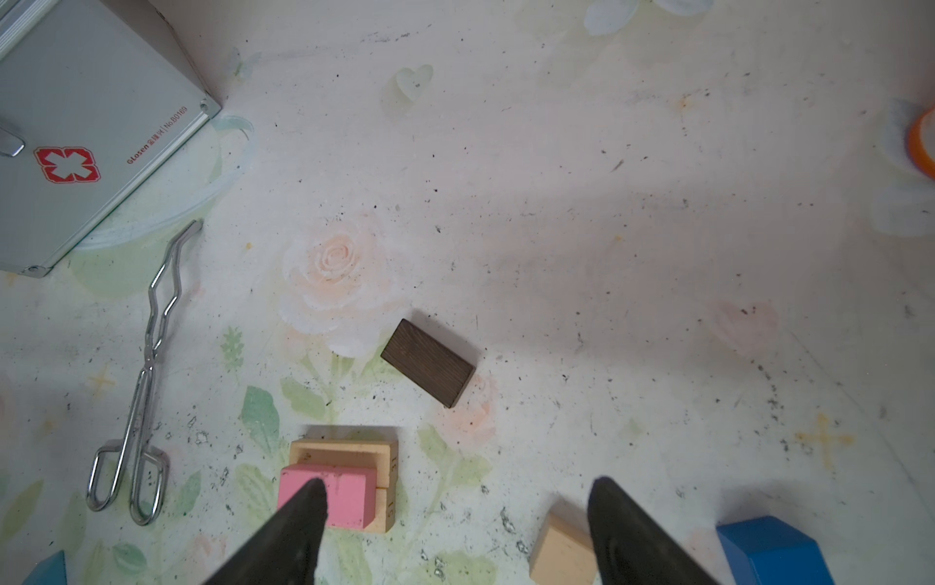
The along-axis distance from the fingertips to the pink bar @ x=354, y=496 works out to seven centimetres.
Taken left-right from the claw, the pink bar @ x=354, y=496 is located six centimetres to the left.
